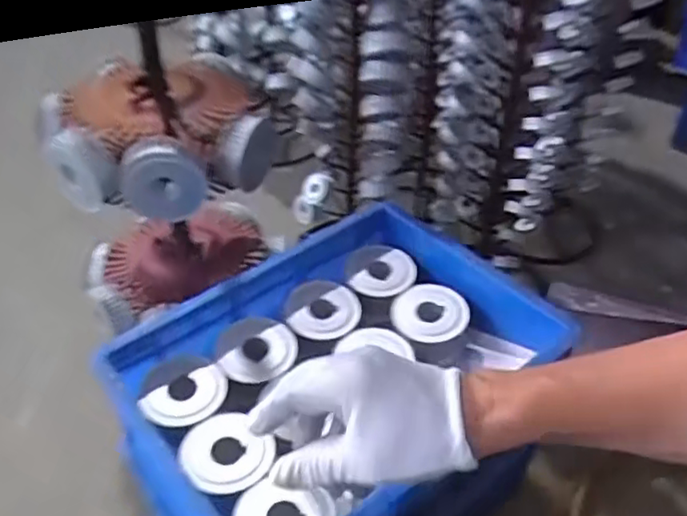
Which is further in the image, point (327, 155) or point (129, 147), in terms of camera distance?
point (327, 155)

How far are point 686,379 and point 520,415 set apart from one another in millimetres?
106

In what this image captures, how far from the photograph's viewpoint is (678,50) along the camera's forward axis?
3.752 ft

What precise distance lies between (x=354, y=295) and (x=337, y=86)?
30.5cm

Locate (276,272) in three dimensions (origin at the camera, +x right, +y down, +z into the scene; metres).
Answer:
(-0.075, 0.016, 0.716)

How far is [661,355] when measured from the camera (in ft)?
1.301

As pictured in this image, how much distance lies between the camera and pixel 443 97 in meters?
1.115

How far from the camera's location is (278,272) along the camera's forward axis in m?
0.718

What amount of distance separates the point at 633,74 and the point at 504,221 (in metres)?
0.313

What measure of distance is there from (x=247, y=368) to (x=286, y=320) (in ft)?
0.266

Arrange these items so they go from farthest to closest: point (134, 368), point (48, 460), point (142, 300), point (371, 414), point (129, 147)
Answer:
point (142, 300) → point (48, 460) → point (129, 147) → point (134, 368) → point (371, 414)

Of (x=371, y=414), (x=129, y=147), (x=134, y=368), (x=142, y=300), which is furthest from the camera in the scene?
(x=142, y=300)

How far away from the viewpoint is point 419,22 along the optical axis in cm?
87.8

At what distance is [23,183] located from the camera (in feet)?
3.168

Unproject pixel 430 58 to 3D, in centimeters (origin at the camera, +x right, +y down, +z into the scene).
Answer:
(14.2, -32.7, 104.6)

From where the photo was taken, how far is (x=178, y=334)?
64.4cm

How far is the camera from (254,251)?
965 mm

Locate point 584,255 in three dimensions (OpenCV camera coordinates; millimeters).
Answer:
(442, -5, 1173)

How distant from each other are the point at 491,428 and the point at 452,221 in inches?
24.52

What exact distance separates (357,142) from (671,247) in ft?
2.035

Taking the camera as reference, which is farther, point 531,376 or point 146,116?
point 146,116

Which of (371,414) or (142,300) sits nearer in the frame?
(371,414)

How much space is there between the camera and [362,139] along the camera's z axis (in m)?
0.949
